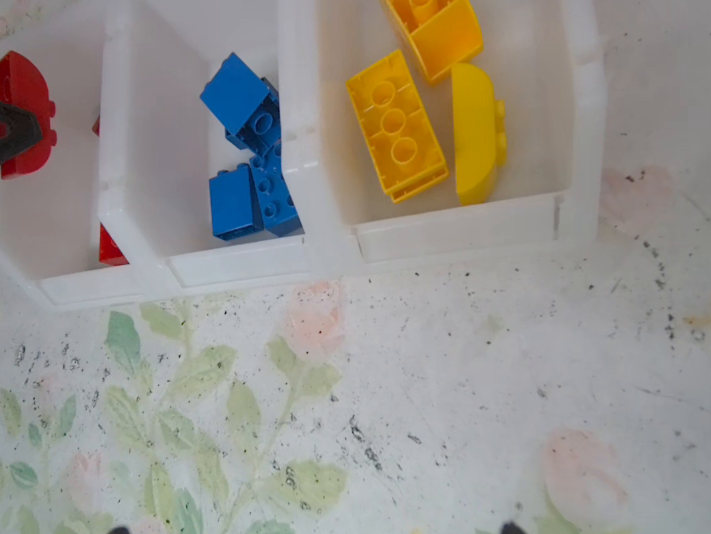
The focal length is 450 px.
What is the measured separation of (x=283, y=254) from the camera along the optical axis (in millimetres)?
245

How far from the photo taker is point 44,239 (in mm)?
314

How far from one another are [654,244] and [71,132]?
1.317ft

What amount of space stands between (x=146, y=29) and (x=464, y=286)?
0.241 m

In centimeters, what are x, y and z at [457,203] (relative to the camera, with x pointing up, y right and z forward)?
(3.2, 5.5, 25.6)

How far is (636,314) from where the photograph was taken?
0.740 ft

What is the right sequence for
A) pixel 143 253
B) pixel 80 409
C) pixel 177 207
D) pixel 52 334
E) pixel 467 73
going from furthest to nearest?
pixel 52 334
pixel 80 409
pixel 177 207
pixel 143 253
pixel 467 73

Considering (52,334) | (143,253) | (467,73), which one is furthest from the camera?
(52,334)

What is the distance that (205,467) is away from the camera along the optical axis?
0.286m

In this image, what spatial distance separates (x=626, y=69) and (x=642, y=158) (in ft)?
0.146

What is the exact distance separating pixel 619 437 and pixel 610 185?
0.114 m

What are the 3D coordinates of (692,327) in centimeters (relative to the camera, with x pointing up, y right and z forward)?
(-2.6, 15.2, 21.8)

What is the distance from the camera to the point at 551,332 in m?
0.235

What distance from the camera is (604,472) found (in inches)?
8.61

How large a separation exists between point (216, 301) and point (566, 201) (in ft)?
0.719

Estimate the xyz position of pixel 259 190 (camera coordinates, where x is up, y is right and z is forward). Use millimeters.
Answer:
(44, -61, 276)

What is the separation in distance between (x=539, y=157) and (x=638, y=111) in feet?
0.157

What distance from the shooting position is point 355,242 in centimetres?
22.8

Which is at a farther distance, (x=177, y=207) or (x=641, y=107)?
(x=177, y=207)

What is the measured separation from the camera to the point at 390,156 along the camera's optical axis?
237 millimetres

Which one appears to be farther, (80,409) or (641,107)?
(80,409)

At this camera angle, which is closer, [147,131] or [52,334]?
[147,131]

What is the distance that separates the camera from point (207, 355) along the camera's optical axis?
0.981ft
